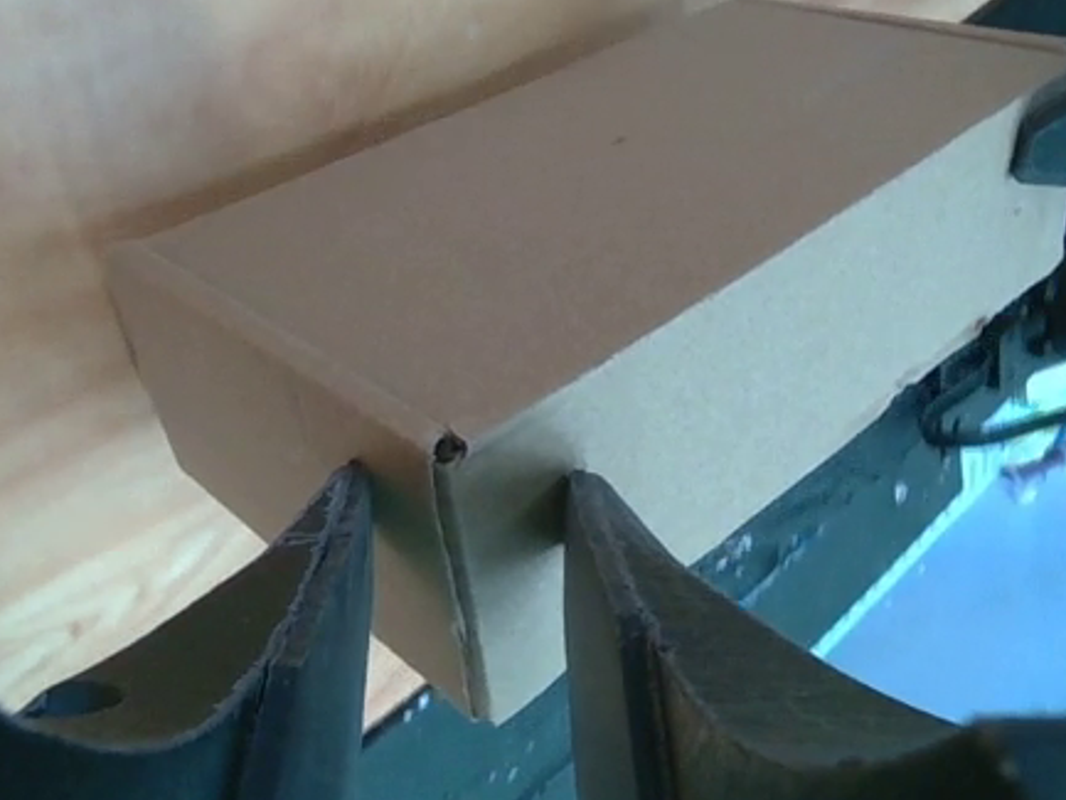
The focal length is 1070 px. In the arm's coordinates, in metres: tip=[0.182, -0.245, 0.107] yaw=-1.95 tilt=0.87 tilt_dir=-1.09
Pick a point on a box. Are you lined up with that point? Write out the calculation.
Box: pixel (604, 235)
Spot straight below the gripper: (471, 489)
Offset right in the picture: about 0.037 m
Offset up in the picture: about 0.031 m
Picture right, in the arm's axes = (cos(yaw), sin(yaw)) = (cos(-1.95), sin(-1.95)) = (-0.370, -0.929)
Picture up, in the arm's axes = (-sin(yaw), cos(yaw)) = (0.929, -0.370)
Move = offset right * picture right + offset up * picture up = 0.037 * (-0.370, -0.929) + 0.031 * (0.929, -0.370) = (0.015, -0.046) m
Goal = tip + move = (0.182, -0.245) + (0.015, -0.046) = (0.197, -0.291) m
Distance to move = sqrt(0.015^2 + (-0.046)^2) = 0.048 m
Lined up (within 0.02 m)? 0.048 >= 0.02, so no
